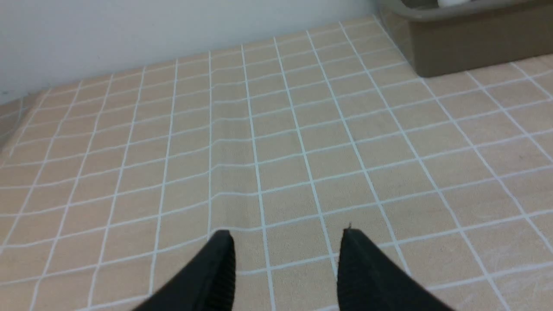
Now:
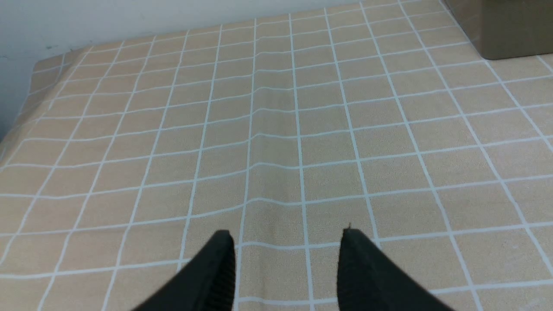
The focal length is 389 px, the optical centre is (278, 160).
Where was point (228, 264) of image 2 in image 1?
on the gripper
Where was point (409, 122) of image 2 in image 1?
[355, 142]
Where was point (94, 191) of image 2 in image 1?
[61, 234]
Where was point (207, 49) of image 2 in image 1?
[165, 84]
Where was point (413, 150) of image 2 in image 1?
[359, 168]
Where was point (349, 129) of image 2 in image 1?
[302, 153]
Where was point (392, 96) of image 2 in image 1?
[339, 118]
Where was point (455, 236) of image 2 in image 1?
[400, 245]
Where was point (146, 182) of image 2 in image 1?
[112, 221]
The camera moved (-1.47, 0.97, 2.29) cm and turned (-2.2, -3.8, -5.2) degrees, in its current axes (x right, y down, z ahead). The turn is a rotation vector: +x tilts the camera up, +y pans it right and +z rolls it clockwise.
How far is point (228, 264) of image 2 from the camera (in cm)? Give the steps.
Same point in image 1: it moves with the camera, so can't triangulate
Estimated depth ≈ 10.5 cm
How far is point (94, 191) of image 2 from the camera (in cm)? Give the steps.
Same point in image 1: (61, 234)
Lens distortion: small
Without the rotation = (61, 234) rotated by (2.2, 3.8, 5.2) degrees = (90, 198)
Shift in y = 198 - 191 = 7 px, too small to triangulate
Estimated depth ≈ 34.8 cm
